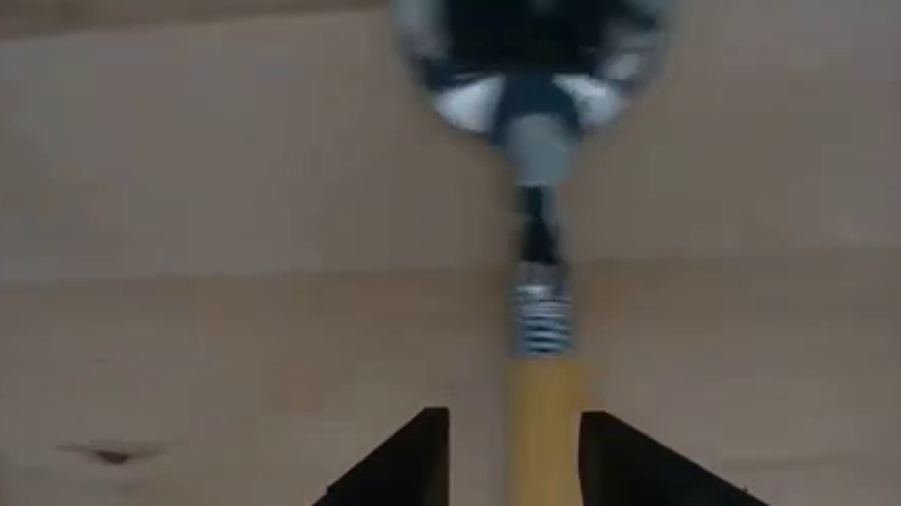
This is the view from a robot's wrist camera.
lateral move to align with the spoon at <544, 342>	7 mm to the right
fingertip plane to the spoon at <544, 342>	36 mm
the spoon at <544, 342> above/below tool axis (wrist cam)	4 mm up
